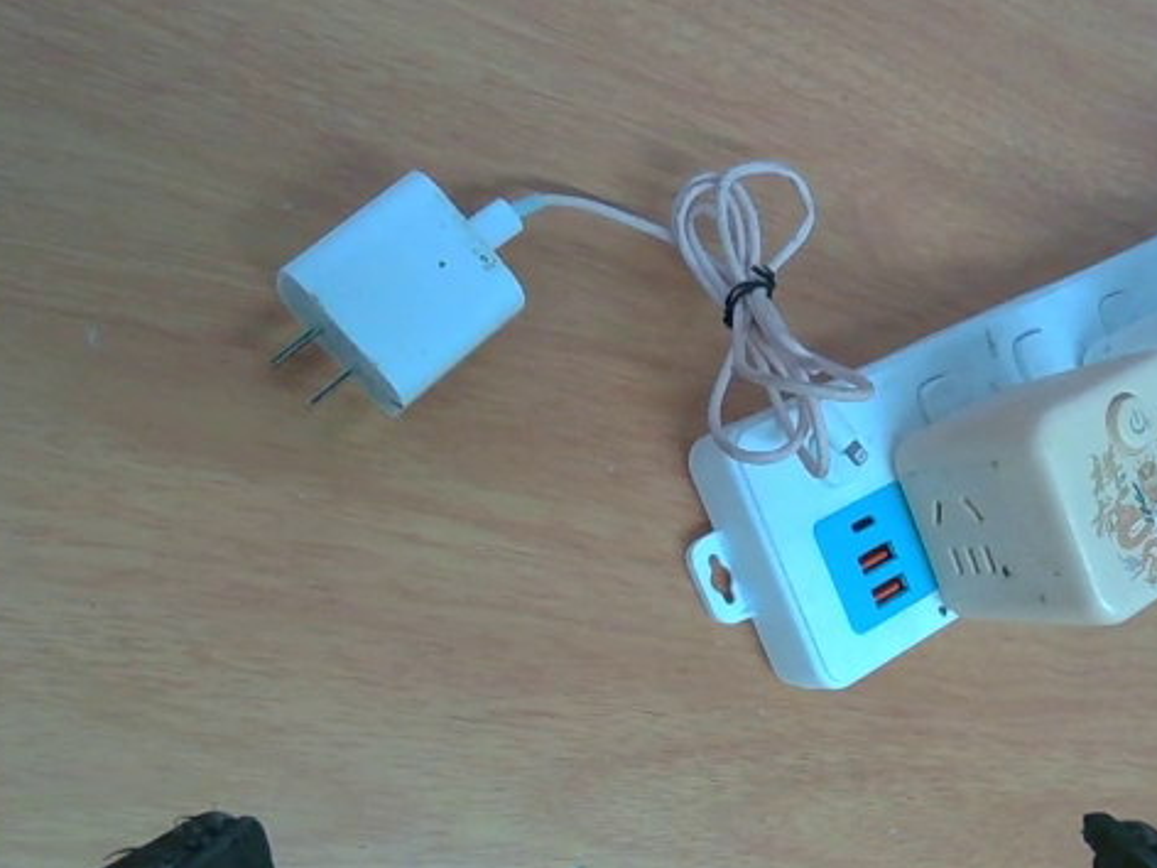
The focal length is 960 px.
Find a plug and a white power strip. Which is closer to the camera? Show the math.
Plug: at (408, 288), depth ≈ 22.6 cm
White power strip: at (815, 562), depth ≈ 26.1 cm
Comparison: 22.6 < 26.1
Answer: plug
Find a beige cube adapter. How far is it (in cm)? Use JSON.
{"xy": [1067, 501], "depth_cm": 22.3}
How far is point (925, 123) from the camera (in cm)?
32.9
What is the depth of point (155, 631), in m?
0.222
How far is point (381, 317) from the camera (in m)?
0.223
